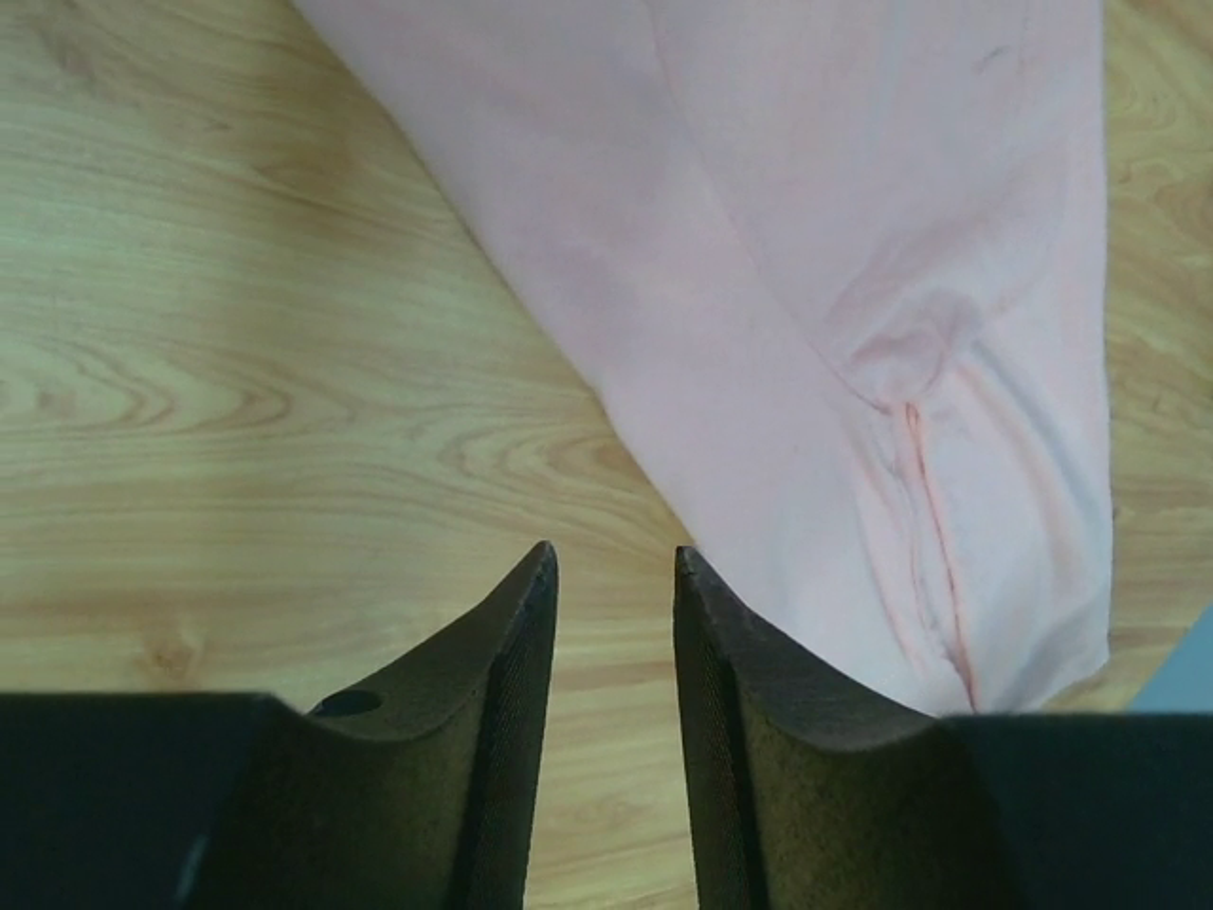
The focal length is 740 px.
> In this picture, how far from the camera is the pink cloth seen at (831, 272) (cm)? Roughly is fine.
26
